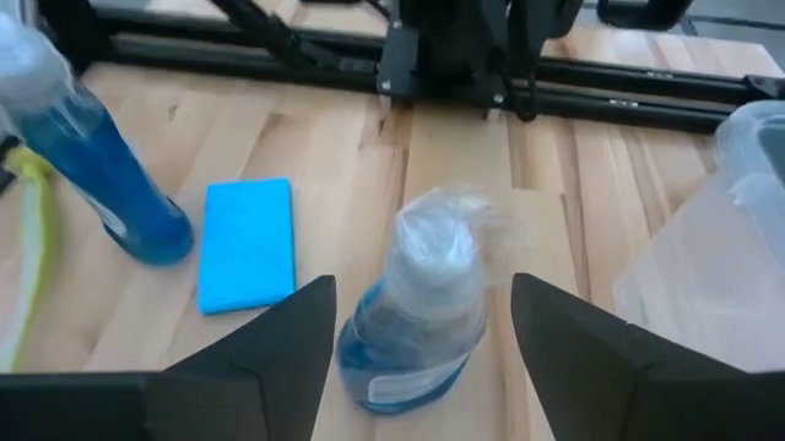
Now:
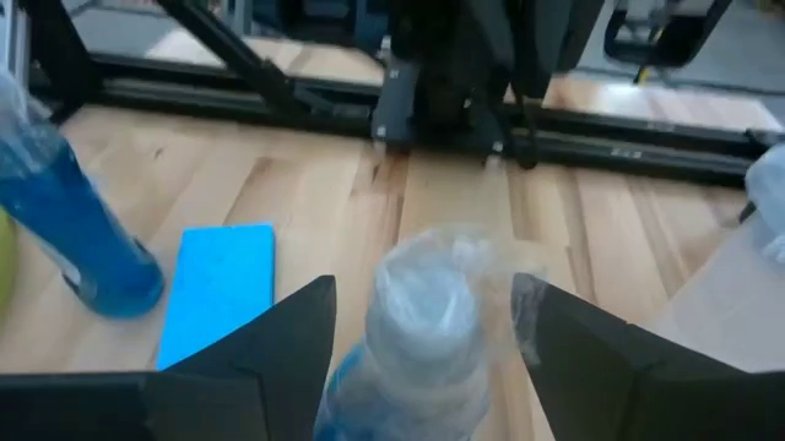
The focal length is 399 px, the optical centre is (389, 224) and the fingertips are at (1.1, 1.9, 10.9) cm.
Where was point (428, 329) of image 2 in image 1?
[436, 263]
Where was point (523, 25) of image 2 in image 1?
[517, 1]
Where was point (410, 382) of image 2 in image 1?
[422, 305]
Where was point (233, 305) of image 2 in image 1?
[258, 254]
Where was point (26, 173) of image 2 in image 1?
[73, 135]
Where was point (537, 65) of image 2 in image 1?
[527, 44]
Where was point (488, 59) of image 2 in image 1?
[487, 39]
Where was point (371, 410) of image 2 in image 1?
[391, 328]
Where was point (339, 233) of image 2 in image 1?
[349, 184]
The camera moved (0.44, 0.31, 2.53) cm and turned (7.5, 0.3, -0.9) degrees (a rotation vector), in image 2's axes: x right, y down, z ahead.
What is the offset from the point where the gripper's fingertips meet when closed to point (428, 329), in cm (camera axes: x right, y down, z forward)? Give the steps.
In image 1: (436, 263)
Lens distortion: small
Without the rotation = (436, 263) rotated by (-7.5, -0.3, 0.9) degrees = (434, 317)
Disparity in y = 317 − 329 = -12 px
Pixels from centre = 317 − 224 = 93 px
Depth = (focal length × move down − pixels from centre × move ahead) ÷ disparity = (399 × 0.31 − 93 × 2.53) ÷ (-12) = (123.69 − 235.29) ÷ (-12) = -111.6 ÷ (-12) = 9.3 cm
Right of the camera = (x − centre x) × depth ÷ focal length = (428 − 389) × 9.3 ÷ 399 = 0.9 cm
Down from the camera = (y − centre y) × depth ÷ focal length = (329 − 224) × 9.3 ÷ 399 = 2.4 cm
From the fingertips = (right, down, depth) − fingertips = (0.9, 2.4, 9.3) − (1.1, 1.9, 10.9) = (-0.2, 0.5, -1.6) cm
Between the fingers? yes
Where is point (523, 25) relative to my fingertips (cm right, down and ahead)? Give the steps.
In image 1: (517, 1)
Lens distortion: small
Without the rotation = (517, 1) rotated by (-7.5, -0.3, 0.9) degrees = (510, 67)
Disparity in y = 67 − 25 = 42 px
Pixels from centre = 67 − 224 = -157 px
Depth = (focal length × move down − pixels from centre × move ahead) ÷ disparity = (399 × 0.31 − (-157) × 2.53) ÷ 42 = (123.69 − (-397.21)) ÷ 42 = 520.9 ÷ 42 = 12.4 cm
Right of the camera = (x − centre x) × depth ÷ focal length = (523 − 389) × 12.4 ÷ 399 = 4.2 cm
Down from the camera = (y − centre y) × depth ÷ focal length = (25 − 224) × 12.4 ÷ 399 = -6.2 cm
From the fingertips = (right, down, depth) − fingertips = (4.2, -6.2, 12.4) − (1.1, 1.9, 10.9) = (3.1, -8.1, 1.5) cm
Between the fingers? no
